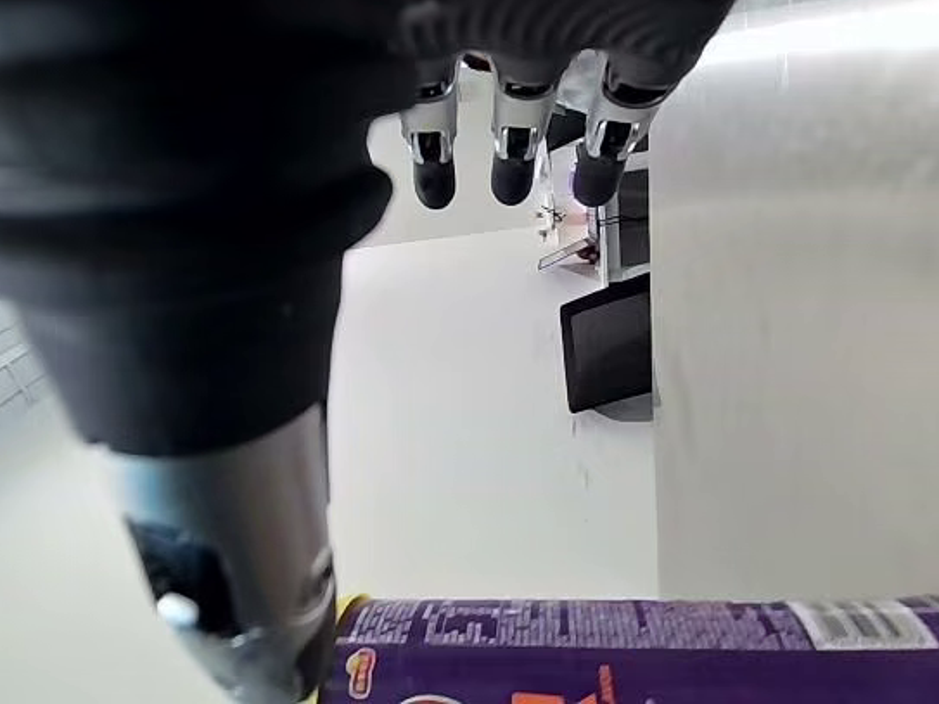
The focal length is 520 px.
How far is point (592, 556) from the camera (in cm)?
87.7
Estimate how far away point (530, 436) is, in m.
1.111
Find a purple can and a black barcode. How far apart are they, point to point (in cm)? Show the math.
Purple can: at (913, 651), depth: about 13.5 cm
Black barcode: at (886, 625), depth: about 14.6 cm
Difference across the image: about 0.2 cm
Depth difference = 14.6 - 13.5 = 1.1 cm
Straight-line distance = sqrt(difference across the image^2 + depth difference^2) = sqrt(0.2^2 + 1.1^2) = 1.1 cm
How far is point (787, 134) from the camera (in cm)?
27.2
